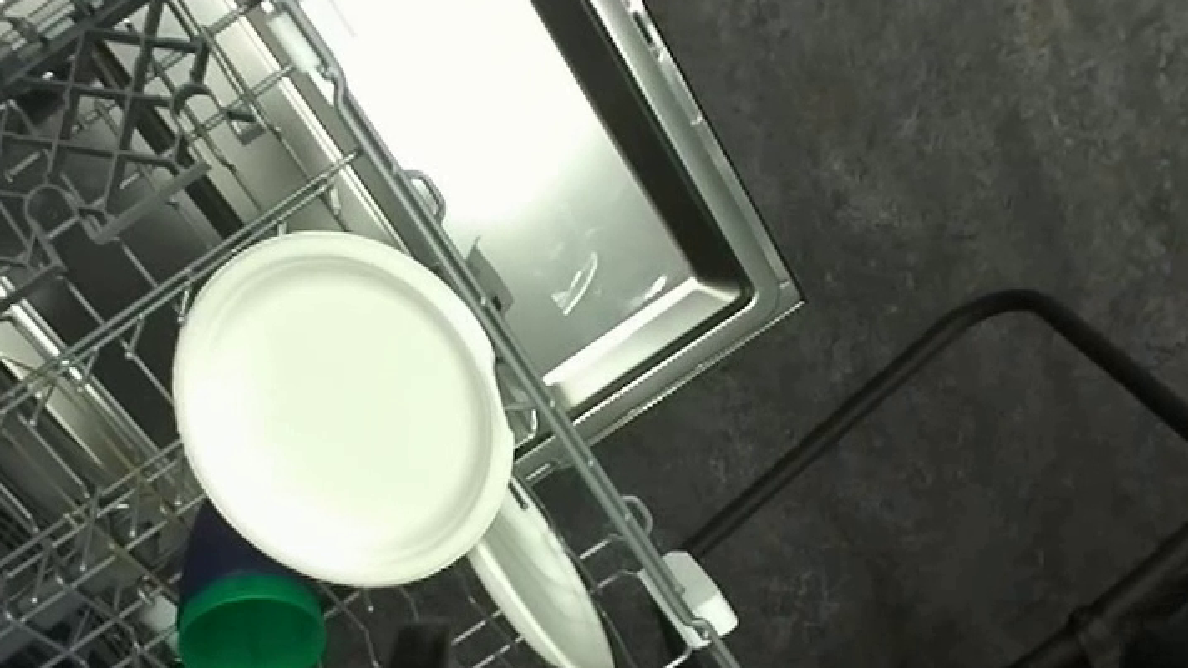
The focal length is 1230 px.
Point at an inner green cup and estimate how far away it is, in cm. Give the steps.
Position in the image: (253, 620)
Edge pixels: (177, 630), (324, 630)
Size in the image = 324 - 177 = 147 px
Actual size ≈ 7.7 cm
Depth = focal length · actual size / size in the image = 1230 · 7.7 / 147 = 64.4 cm
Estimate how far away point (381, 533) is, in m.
0.615
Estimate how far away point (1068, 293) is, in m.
1.442
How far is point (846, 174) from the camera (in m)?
1.338
